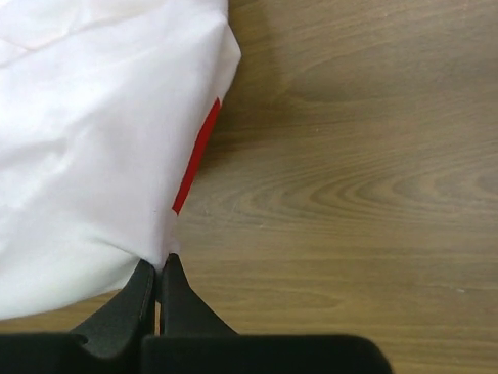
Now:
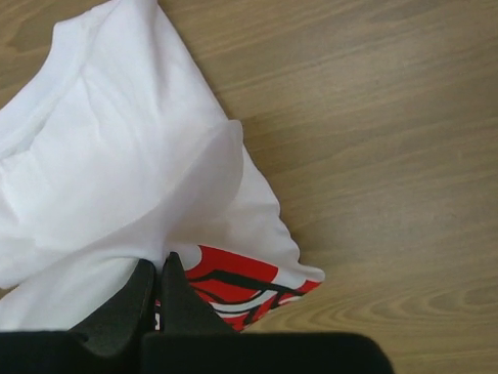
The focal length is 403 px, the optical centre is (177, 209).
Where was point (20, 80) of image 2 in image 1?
out of view
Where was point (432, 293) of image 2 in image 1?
[482, 168]
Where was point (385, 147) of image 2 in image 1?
out of view
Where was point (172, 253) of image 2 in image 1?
on the gripper
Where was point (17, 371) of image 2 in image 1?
on the gripper
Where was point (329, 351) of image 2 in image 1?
on the gripper
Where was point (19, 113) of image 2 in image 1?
out of view
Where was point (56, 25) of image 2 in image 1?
out of view
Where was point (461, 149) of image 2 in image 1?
out of view
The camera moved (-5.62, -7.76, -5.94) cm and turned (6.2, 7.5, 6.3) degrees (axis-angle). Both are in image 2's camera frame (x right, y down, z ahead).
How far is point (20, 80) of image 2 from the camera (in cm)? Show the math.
In image 1: out of view, so can't triangulate
Estimated depth ≈ 33.5 cm
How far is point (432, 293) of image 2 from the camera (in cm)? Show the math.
In image 1: (482, 168)
Lens distortion: small
Without the rotation = (482, 168) rotated by (-6.2, -7.5, -6.3) degrees = (401, 186)
Parallax in y = 186 − 293 = -107 px
Pixels from centre = 186 − 209 = -23 px
Depth = (focal length × move down − pixels from centre × move ahead) / parallax = (403 × (-7.76) − (-23) × (-5.94)) / (-107) = (-3127.28 − 136.62) / (-107) = -3263.9 / (-107) = 30.5 cm
